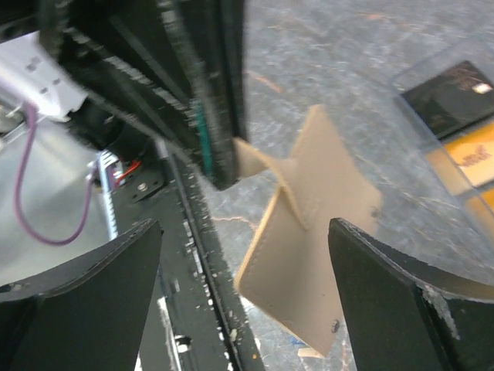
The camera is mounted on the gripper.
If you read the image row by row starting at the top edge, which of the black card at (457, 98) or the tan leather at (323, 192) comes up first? the black card
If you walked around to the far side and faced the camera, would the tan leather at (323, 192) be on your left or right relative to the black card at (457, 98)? right
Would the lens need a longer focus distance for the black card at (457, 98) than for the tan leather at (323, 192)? yes
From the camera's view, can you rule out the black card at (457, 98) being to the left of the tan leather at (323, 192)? yes
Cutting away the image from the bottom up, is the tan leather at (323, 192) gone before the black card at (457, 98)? yes
